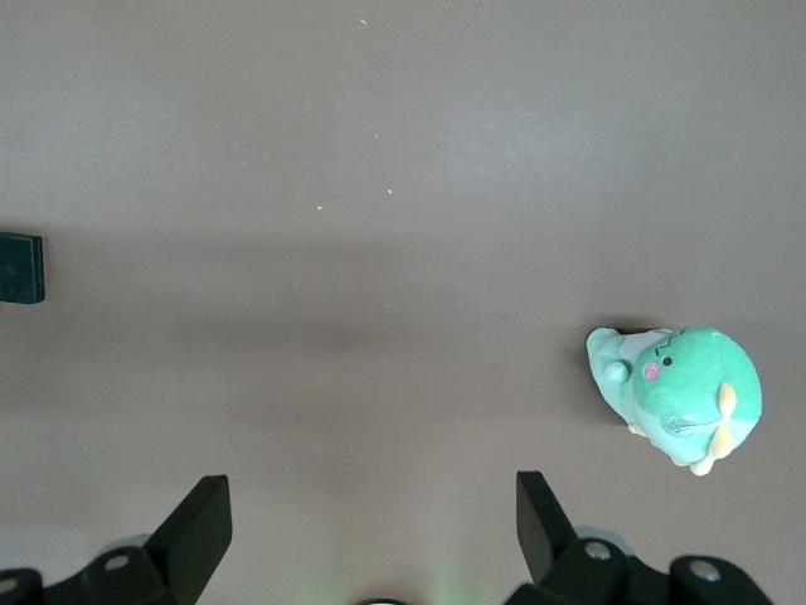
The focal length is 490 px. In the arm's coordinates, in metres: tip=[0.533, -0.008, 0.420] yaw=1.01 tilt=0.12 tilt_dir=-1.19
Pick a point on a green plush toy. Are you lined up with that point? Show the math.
Green plush toy: pixel (680, 393)
Where the gripper would land: (419, 278)
Error right in the picture ≈ 0.231 m
Error up in the picture ≈ -0.075 m
Picture right, in the arm's axes = (cos(yaw), sin(yaw)) = (cos(1.01), sin(1.01)) = (0.532, 0.847)
Picture up, in the arm's axes = (-sin(yaw), cos(yaw)) = (-0.847, 0.532)
Move = error right × picture right + error up × picture up = 0.231 × (0.532, 0.847) + (-0.075) × (-0.847, 0.532) = (0.186, 0.156) m
Goal = tip + move = (0.533, -0.008) + (0.186, 0.156) = (0.719, 0.148) m
Length of the move = √(0.186² + 0.156²) = 0.243 m
Lined up (within 0.02 m)? 0.243 ≥ 0.02, so no
